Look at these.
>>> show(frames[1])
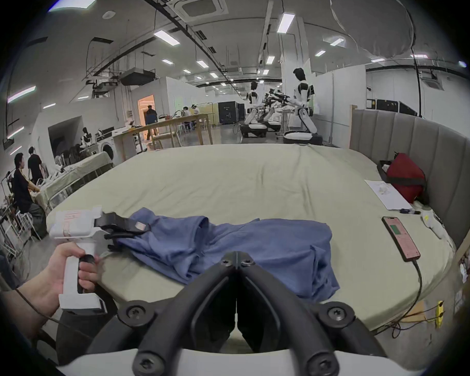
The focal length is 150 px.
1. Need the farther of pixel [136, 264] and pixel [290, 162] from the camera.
Pixel [290, 162]
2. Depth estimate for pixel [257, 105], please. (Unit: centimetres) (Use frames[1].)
329.7 centimetres
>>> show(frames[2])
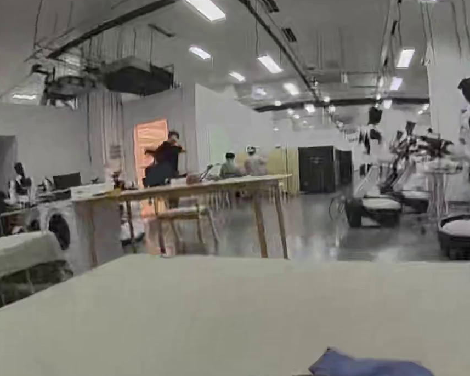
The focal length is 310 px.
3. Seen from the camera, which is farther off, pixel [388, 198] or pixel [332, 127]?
Pixel [332, 127]
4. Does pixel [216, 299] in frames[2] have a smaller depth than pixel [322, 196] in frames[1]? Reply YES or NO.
NO
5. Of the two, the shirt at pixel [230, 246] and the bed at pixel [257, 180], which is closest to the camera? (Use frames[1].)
The shirt
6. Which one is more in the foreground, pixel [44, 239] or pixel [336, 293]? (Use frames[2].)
Pixel [336, 293]
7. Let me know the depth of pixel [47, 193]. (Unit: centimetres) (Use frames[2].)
276.6 centimetres
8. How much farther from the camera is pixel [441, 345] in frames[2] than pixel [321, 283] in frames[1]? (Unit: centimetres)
25.0 centimetres
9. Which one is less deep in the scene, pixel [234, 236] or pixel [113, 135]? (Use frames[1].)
Pixel [234, 236]
